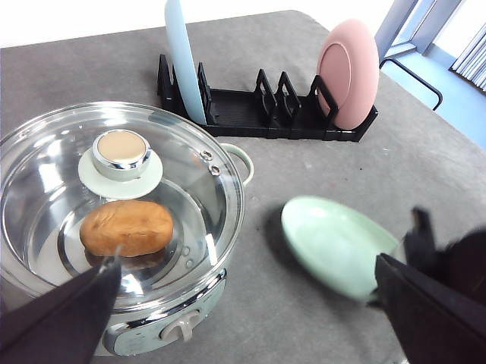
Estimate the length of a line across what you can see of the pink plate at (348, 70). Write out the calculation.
Real size: about 19.4 cm
Edges: (347, 20), (347, 129)
Apparent size = 129 - 20 = 109 px
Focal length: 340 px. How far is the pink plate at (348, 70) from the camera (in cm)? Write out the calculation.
Depth = focal length * real size / apparent size = 340 * 19.4 / 109 = 60.5 cm
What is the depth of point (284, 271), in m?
0.488
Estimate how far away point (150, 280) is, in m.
0.397
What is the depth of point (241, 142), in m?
0.637
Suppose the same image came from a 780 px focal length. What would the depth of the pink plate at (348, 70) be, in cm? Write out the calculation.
Depth = focal length * real size / apparent size = 780 * 19.4 / 109 = 138.8 cm
